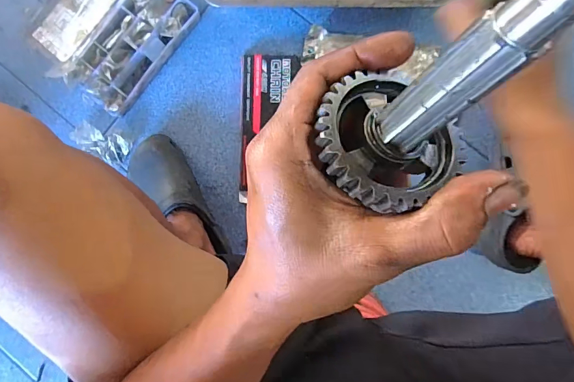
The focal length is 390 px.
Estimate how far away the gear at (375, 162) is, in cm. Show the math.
Endpoints: (313, 142), (456, 142)
Physical size ≈ 6.0 cm
Apparent size = 456 − 313 = 143 px
Distance = focal length × physical size / apparent size = 390 × 6.0 / 143 = 16.4 cm
